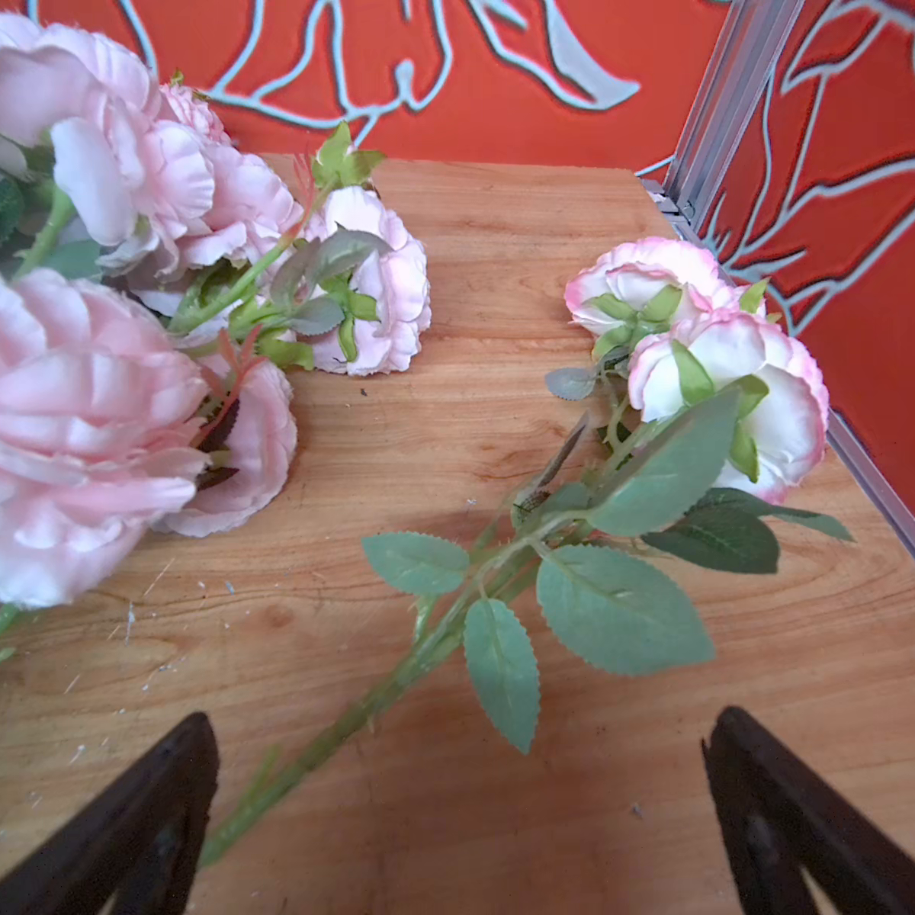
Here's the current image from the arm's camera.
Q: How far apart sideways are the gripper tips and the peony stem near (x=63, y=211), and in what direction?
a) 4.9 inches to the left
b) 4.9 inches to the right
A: a
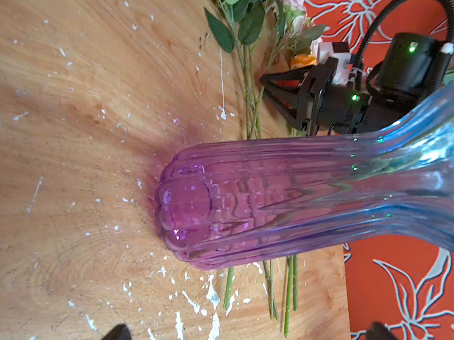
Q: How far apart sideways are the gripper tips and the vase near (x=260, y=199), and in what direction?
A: 0.4 inches to the right.
